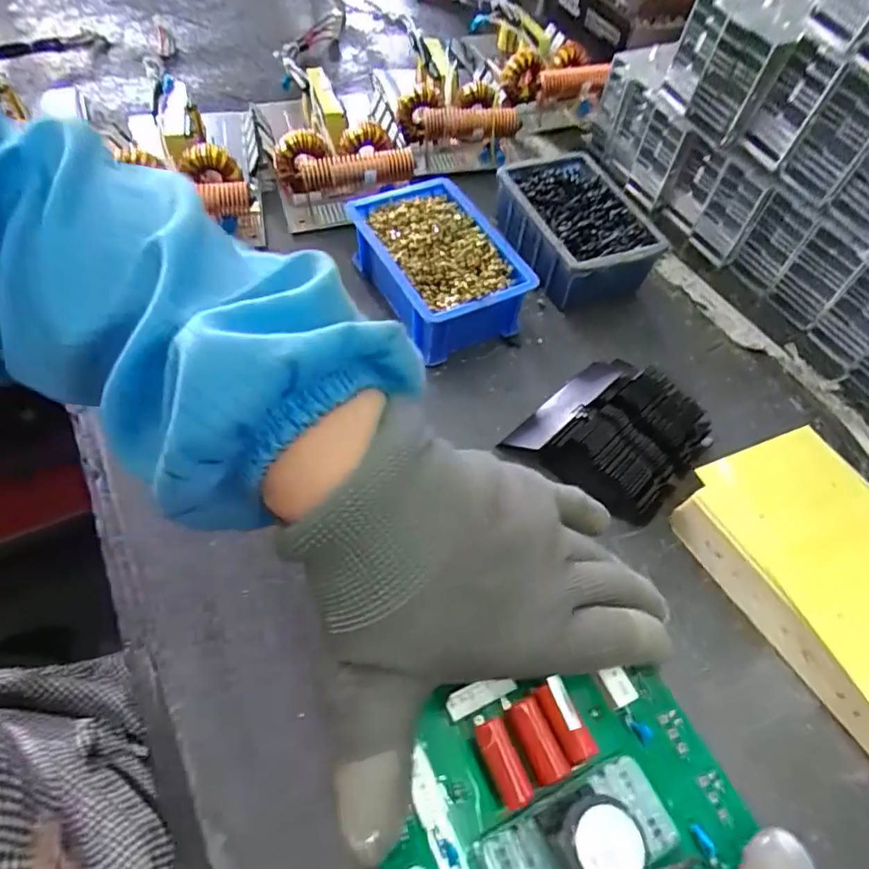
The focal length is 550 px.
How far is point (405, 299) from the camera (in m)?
0.432
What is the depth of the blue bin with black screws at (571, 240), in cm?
49.7
